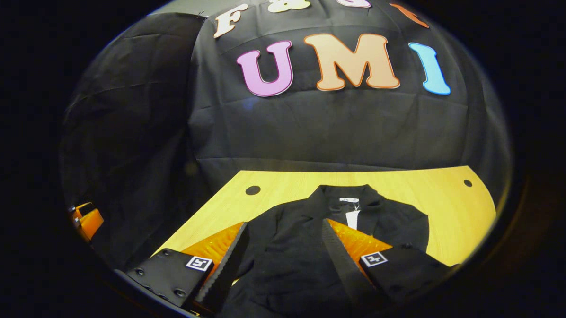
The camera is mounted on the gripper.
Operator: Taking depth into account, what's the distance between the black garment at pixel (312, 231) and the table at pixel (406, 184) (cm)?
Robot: 38.6
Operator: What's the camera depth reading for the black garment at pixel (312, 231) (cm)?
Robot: 31.9
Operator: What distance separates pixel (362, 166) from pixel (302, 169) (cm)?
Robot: 30.4
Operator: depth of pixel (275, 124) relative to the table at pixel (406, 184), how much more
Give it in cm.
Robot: 34.1
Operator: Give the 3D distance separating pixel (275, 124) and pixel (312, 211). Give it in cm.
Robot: 52.2
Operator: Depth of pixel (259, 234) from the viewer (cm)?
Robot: 32.7
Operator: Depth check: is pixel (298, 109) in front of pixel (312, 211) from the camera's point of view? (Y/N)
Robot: N
